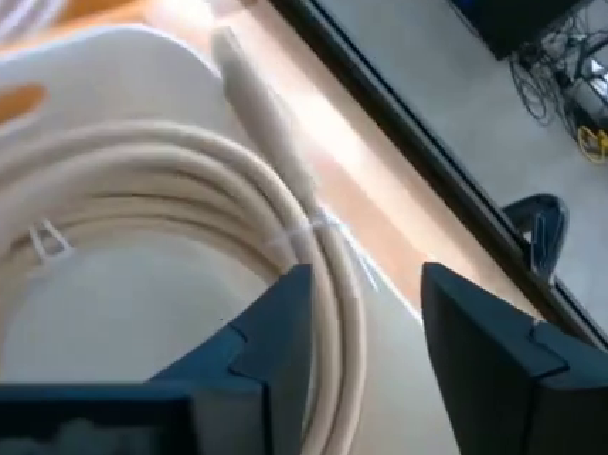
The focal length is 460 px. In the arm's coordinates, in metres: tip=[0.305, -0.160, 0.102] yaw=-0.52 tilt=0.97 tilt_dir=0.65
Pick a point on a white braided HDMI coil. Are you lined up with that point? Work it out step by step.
White braided HDMI coil: pixel (111, 177)
Where the gripper would land if lowered vertically: (239, 358)
Gap right in the image ~ -0.062 m
Gap up in the image ~ 0.036 m
Image right, in the arm's axes = (cos(yaw), sin(yaw)) = (cos(-0.52), sin(-0.52)) = (0.868, -0.497)
Image up, in the arm's axes = (-sin(yaw), cos(yaw)) = (0.497, 0.868)
Move = gap right * image right + gap up * image up = -0.062 * (0.868, -0.497) + 0.036 * (0.497, 0.868) = (-0.036, 0.062) m
Target = tip + move = (0.305, -0.160) + (-0.036, 0.062) = (0.269, -0.098) m
Length of the move = sqrt((-0.036)**2 + 0.062**2) = 0.072 m
Lined up (within 0.02 m)? 0.072 >= 0.02, so no
